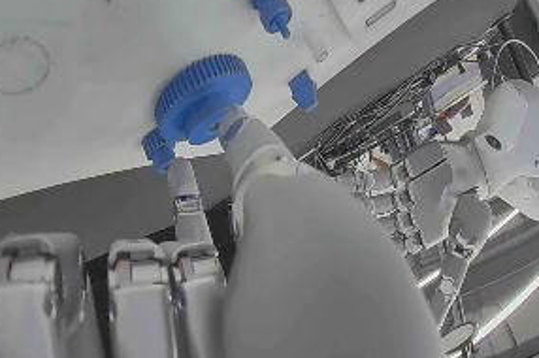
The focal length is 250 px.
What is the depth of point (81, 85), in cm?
8.7
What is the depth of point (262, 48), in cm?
13.7
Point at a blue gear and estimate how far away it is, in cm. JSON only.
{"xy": [193, 104], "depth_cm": 12.9}
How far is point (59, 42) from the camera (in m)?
0.06
